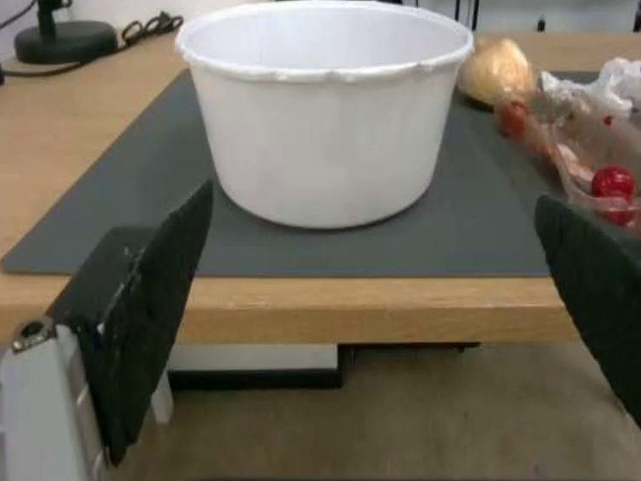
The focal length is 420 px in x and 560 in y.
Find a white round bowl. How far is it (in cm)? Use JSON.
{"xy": [324, 111], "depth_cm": 26.3}
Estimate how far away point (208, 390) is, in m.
1.247
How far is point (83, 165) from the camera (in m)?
0.388
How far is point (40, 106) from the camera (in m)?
0.496
